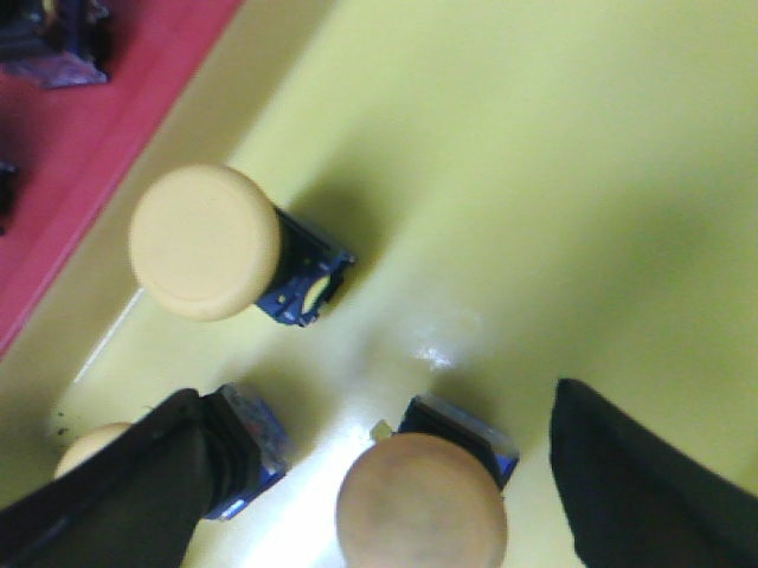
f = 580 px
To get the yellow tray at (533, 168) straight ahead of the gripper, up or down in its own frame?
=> up
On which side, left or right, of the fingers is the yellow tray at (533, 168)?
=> right
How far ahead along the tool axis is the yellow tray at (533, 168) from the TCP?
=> 4.0 inches
